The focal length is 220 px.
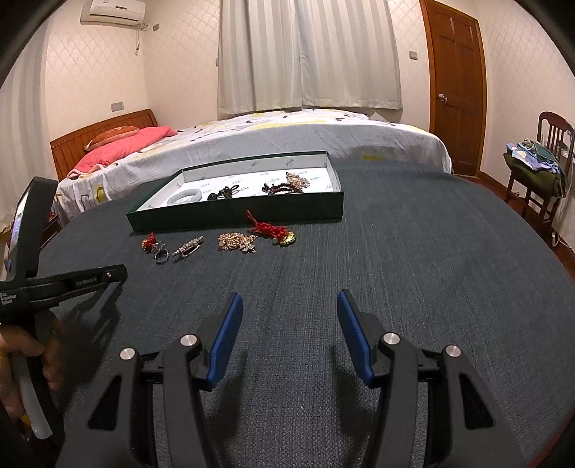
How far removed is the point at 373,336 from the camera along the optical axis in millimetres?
80

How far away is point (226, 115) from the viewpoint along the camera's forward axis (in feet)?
5.822

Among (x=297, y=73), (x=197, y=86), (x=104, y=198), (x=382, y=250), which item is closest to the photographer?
(x=382, y=250)

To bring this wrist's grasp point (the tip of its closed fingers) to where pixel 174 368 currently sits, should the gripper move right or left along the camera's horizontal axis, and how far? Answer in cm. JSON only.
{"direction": "left", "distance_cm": 4.0}

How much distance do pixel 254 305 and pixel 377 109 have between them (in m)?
2.104

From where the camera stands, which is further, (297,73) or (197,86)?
(197,86)

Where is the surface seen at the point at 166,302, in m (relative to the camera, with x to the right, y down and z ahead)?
(-0.115, 0.056, 0.177)

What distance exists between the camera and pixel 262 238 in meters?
0.246

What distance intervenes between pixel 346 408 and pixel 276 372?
0.164 feet

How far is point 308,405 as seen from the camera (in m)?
0.103

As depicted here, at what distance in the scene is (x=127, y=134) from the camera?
3.719 ft

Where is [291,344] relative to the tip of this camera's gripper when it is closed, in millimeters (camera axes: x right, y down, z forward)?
(0, 33, 10)

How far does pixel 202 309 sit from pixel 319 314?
3.81 inches

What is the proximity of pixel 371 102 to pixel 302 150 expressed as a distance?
4.995 ft

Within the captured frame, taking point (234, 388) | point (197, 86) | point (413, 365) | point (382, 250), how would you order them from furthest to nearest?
1. point (197, 86)
2. point (382, 250)
3. point (234, 388)
4. point (413, 365)

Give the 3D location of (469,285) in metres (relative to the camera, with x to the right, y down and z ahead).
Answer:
(0.168, 0.040, 0.153)

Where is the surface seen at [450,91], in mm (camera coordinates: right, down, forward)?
(1593, -1498, 1347)

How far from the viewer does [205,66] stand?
150.8 centimetres

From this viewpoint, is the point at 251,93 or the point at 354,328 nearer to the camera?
the point at 354,328

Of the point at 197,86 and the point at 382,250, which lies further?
the point at 197,86

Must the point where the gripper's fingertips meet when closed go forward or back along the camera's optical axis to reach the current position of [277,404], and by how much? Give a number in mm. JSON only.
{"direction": "back", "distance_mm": 24}

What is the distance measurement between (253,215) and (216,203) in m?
0.050

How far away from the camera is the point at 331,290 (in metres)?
0.176

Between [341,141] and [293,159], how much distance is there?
0.234 metres

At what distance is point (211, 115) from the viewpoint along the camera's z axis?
1812 millimetres

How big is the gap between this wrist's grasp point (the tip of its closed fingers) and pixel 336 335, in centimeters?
4.4

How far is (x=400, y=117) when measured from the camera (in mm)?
1653
